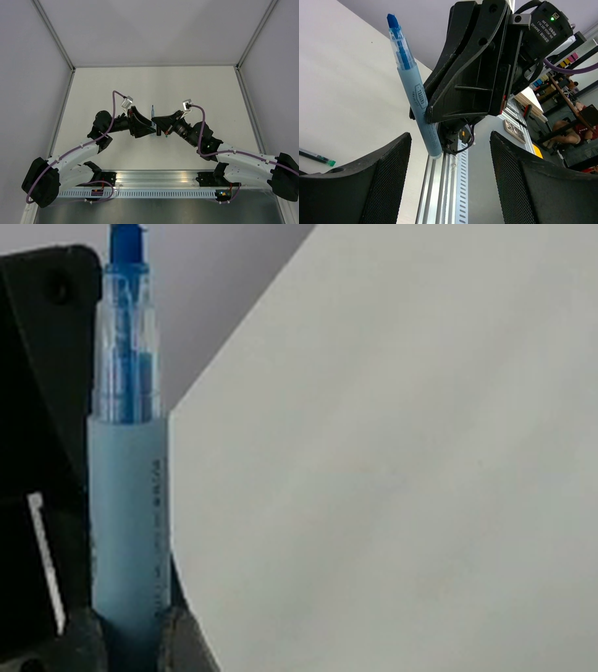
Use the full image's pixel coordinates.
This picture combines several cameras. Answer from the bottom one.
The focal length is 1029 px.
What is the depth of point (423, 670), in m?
0.453
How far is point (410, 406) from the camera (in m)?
0.565
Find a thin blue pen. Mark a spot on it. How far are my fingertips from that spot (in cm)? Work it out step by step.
Where the fingertips would meet: at (141, 640), depth ≈ 14.9 cm
Thin blue pen: at (127, 443), depth ≈ 13.1 cm
Forward = object depth - fingertip depth = 13.1 - 14.9 = -1.8 cm
Right of the fingertips ≈ -0.2 cm
Down from the fingertips ≈ -2.8 cm
Straight-line distance = sqrt(forward^2 + right^2 + down^2) = sqrt((-1.8)^2 + (-0.2)^2 + (-2.8)^2) = 3.3 cm
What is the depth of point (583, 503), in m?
0.444
